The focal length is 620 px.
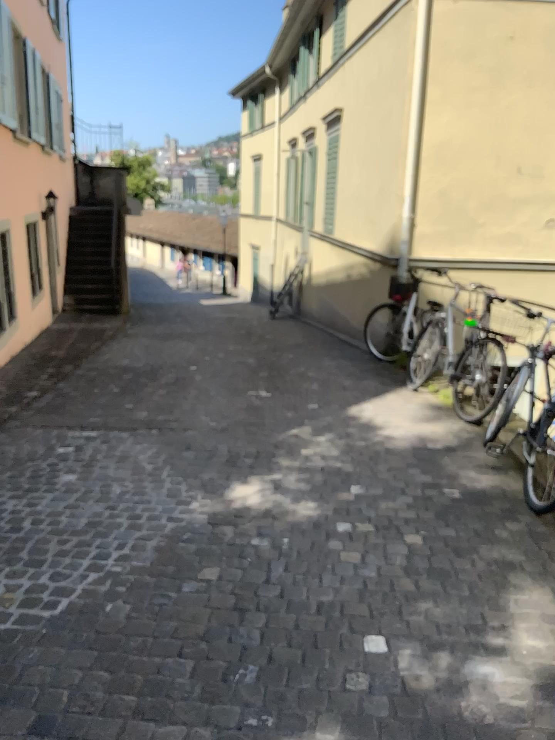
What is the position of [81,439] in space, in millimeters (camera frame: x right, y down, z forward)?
(-1421, 514, 4488)

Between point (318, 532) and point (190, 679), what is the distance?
117 cm

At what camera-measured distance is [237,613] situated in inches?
93.8

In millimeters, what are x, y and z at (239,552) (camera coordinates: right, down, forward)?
(-177, 844, 2859)

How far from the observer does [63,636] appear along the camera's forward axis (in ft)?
7.36

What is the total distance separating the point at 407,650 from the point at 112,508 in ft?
5.82

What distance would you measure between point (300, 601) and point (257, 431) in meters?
2.34

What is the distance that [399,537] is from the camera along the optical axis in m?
3.00

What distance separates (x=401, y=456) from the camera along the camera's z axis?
4.15 metres

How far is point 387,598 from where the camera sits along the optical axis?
2477mm

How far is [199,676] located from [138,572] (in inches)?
29.3

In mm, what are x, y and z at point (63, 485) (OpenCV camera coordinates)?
(-1249, 684, 3627)

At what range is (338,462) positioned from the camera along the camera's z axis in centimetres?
406

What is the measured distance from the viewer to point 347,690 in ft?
6.46

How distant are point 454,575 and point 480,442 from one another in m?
1.90

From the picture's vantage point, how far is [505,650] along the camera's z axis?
85.7 inches

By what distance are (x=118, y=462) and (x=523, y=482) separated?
2.49m

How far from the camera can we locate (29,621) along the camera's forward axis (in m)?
2.33
